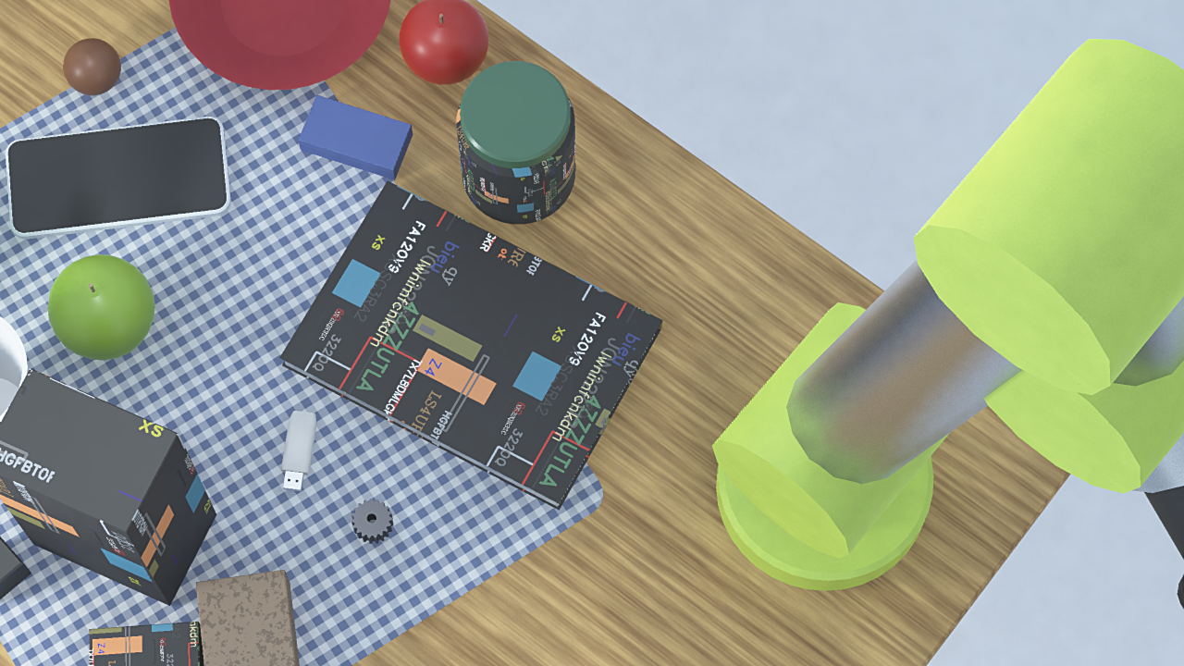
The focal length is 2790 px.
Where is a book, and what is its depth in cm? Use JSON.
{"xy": [472, 344], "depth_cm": 187.2}
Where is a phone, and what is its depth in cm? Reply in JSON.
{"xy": [117, 178], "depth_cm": 192.1}
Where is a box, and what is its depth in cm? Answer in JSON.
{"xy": [102, 487], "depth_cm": 166.5}
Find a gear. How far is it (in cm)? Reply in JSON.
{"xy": [369, 514], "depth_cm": 183.6}
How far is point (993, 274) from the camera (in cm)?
120.6
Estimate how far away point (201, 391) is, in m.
1.878
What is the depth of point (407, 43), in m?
1.915
